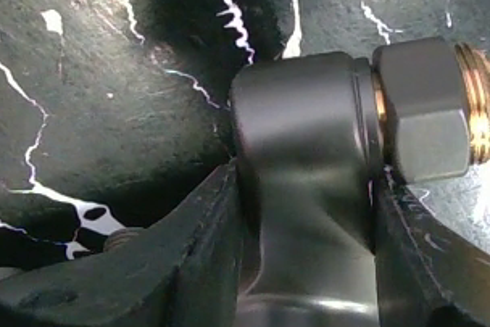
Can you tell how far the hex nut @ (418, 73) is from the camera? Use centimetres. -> approx. 12.1 centimetres
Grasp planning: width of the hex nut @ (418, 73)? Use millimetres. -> approx. 15 millimetres
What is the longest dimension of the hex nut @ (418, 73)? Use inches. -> approx. 1.1 inches
